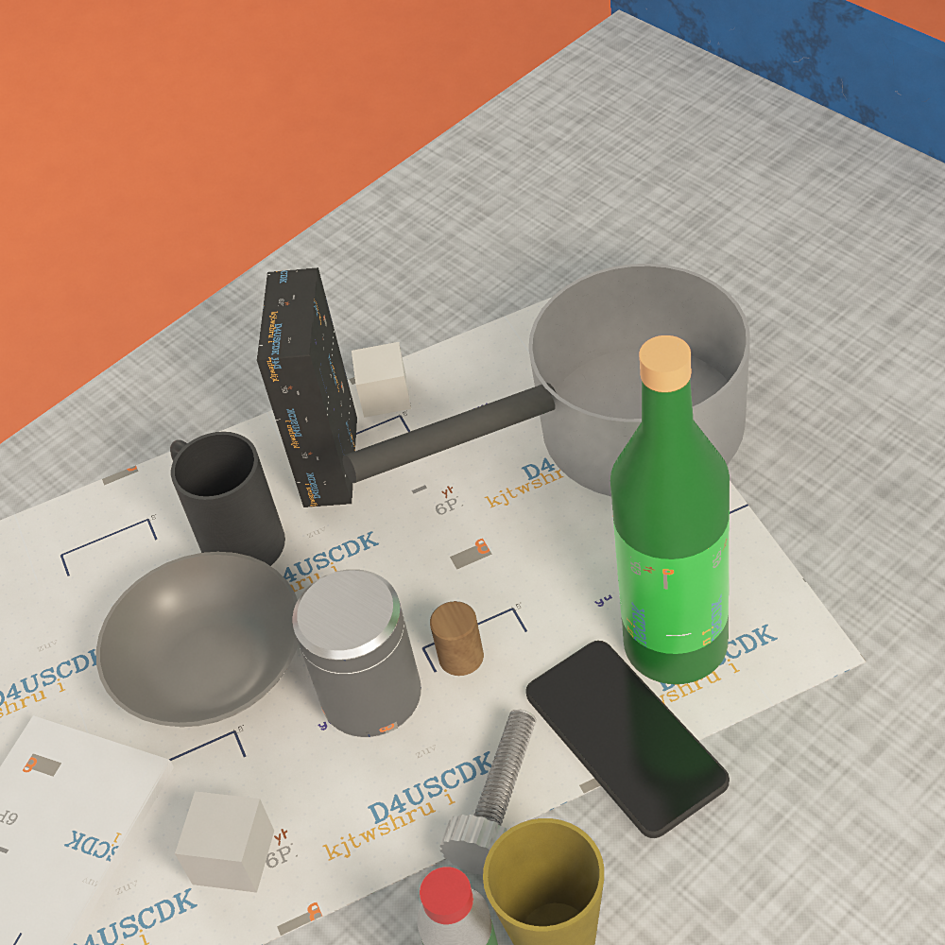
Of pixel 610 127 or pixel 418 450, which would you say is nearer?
pixel 418 450

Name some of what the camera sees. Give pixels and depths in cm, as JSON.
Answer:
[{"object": "cup", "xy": [545, 883], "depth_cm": 103.1}, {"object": "bolt", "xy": [492, 804], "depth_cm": 106.5}]

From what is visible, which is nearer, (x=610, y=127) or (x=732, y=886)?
(x=732, y=886)

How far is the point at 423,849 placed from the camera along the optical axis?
1.086 metres

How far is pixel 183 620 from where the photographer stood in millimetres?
1226

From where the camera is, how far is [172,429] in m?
1.367

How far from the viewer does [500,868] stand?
0.990 meters

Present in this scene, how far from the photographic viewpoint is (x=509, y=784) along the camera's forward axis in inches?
42.45

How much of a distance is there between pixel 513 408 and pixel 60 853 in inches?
17.81

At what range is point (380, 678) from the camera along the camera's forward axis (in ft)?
3.587

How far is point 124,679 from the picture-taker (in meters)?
1.179

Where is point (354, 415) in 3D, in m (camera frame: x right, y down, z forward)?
(-0.098, -0.048, 1.335)

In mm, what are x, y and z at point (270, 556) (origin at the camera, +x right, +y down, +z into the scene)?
(-157, 65, 1251)

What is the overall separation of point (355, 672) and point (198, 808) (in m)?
0.139

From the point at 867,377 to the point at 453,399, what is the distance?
0.341 meters

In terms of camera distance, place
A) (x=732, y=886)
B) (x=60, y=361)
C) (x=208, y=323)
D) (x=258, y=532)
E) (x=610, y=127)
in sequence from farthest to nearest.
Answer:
1. (x=60, y=361)
2. (x=610, y=127)
3. (x=208, y=323)
4. (x=258, y=532)
5. (x=732, y=886)

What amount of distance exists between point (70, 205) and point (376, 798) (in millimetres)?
1694

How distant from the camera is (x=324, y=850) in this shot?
3.591ft
